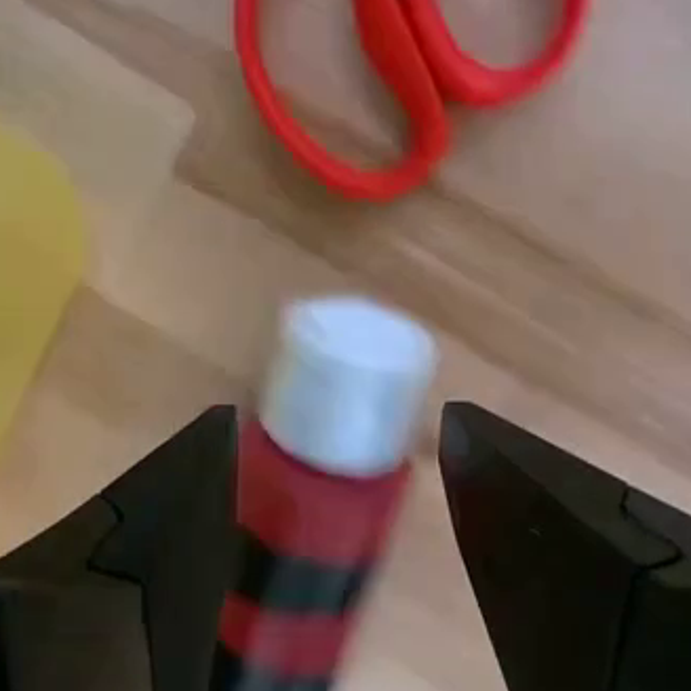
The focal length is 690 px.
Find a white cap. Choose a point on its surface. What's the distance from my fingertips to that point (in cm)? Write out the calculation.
Where the fingertips would meet: at (354, 443), depth ~ 10.9 cm
White cap: at (346, 380), depth ~ 12.6 cm
Ahead = object depth - fingertip depth = 12.6 - 10.9 = 1.7 cm
Right of the fingertips ~ 0.0 cm
Down from the fingertips ~ -0.9 cm
Straight-line distance = sqrt(ahead**2 + right**2 + down**2) = sqrt(1.7**2 + 0.0**2 + (-0.9)**2) = 1.9 cm
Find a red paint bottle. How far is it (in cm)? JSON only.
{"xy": [304, 540], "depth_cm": 13.2}
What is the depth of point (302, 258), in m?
0.137
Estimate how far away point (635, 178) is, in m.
0.120
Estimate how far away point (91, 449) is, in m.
0.162
